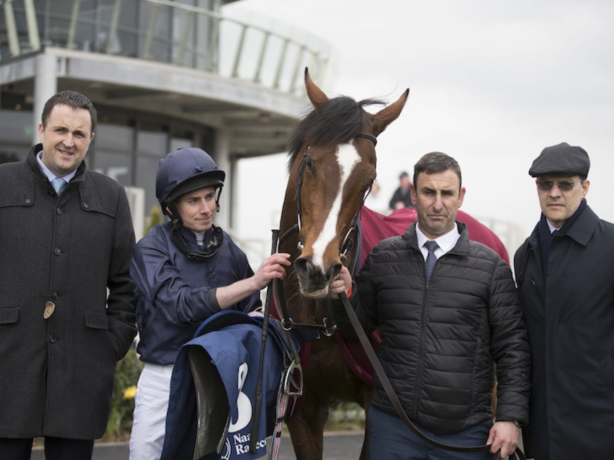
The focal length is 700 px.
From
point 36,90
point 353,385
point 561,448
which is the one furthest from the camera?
point 36,90

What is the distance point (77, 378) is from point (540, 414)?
184 centimetres

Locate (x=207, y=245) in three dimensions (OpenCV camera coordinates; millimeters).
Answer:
(-442, 69, 3091)

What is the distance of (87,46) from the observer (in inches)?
463

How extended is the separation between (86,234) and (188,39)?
31.8 ft

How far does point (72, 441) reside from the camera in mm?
2885

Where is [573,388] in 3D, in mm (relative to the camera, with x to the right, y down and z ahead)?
(987, 587, 2603)

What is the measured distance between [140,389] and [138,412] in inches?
3.9

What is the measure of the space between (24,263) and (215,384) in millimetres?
903

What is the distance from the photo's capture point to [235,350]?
269 cm

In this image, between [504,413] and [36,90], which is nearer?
[504,413]

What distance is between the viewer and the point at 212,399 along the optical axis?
2746 millimetres

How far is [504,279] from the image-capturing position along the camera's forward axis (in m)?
2.77

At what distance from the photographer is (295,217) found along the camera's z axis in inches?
119

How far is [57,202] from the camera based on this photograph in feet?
9.45

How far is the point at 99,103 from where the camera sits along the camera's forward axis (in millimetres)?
13104

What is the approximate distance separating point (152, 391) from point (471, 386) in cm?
129

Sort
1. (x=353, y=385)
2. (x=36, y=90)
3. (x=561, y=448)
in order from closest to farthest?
(x=561, y=448) → (x=353, y=385) → (x=36, y=90)

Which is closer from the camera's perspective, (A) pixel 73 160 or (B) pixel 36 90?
(A) pixel 73 160

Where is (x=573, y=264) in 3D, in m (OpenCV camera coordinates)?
(1.01, 0.13, 2.66)

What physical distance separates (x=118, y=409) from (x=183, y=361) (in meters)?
3.31

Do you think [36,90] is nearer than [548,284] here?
No

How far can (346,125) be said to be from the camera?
2.90 m
